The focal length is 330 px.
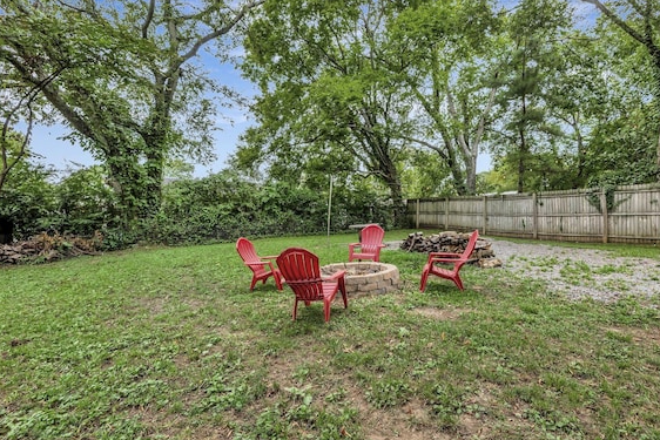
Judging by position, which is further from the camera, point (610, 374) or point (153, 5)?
point (153, 5)

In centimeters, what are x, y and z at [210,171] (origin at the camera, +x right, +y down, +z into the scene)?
(-474, -194, 1331)

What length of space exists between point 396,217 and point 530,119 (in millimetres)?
7218

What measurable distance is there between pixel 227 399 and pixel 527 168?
14.3m

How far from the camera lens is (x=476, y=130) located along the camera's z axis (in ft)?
48.4

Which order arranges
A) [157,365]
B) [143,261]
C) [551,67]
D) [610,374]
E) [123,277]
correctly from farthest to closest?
[551,67], [143,261], [123,277], [157,365], [610,374]

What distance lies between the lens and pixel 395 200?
16424 millimetres

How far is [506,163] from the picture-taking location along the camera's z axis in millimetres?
13462

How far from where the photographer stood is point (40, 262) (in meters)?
8.56

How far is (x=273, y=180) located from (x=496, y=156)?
34.5 feet

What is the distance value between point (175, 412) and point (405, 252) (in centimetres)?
646

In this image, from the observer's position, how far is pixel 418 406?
6.78 ft

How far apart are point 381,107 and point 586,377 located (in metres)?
14.9

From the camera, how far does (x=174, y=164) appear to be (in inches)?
549

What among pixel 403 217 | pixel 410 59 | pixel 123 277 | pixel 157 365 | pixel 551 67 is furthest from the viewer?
pixel 403 217

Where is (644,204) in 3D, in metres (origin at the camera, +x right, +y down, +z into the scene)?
(8.09, -0.40, 8.07)

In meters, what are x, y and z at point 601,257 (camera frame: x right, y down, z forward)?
(5.75, 0.79, 6.69)

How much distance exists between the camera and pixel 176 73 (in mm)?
12484

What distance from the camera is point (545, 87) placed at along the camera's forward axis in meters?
12.0

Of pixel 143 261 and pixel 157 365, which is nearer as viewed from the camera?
pixel 157 365

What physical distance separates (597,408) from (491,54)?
16531mm

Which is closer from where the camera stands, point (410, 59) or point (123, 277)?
point (123, 277)

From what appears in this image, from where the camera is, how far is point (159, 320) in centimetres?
388
